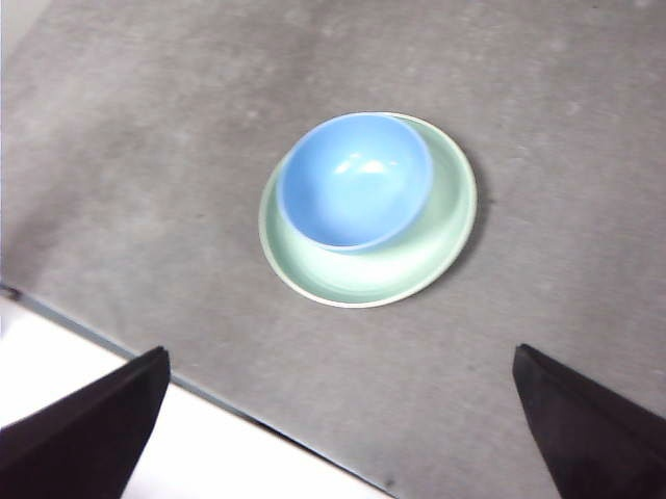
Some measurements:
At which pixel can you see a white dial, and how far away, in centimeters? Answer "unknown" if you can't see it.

unknown

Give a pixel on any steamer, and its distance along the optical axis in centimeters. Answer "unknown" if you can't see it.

unknown

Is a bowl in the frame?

Yes

